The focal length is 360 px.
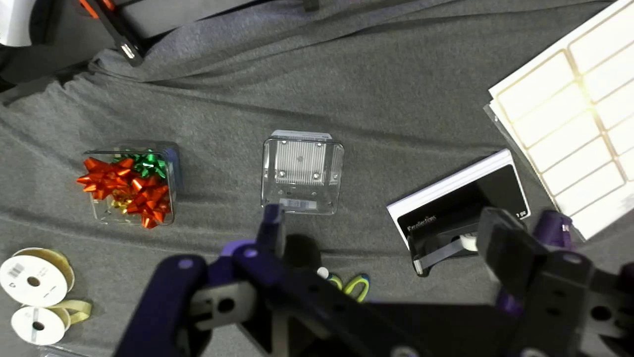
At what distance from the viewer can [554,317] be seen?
82 mm

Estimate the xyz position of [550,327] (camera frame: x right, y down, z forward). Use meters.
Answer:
(0.049, 0.031, 0.077)

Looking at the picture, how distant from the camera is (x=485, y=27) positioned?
1.558ft

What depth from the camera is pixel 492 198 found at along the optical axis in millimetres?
570

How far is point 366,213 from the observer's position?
0.57m

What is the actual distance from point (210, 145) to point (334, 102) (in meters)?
0.18

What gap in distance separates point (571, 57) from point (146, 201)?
597mm

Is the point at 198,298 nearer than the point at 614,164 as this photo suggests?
Yes

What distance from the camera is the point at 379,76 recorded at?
493 millimetres

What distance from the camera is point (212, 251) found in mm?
588

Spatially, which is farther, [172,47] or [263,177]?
[263,177]

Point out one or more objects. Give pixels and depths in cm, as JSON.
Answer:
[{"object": "container", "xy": [303, 173], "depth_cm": 54.0}]

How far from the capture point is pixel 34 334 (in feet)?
2.02

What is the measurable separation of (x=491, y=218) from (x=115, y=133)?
0.51m

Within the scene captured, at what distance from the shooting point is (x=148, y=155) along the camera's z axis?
47.3 cm

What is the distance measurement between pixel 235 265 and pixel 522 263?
0.10 meters

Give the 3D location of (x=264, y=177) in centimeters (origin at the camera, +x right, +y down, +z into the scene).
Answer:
(-7.8, -0.5, 54.1)

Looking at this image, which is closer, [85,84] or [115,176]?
[115,176]
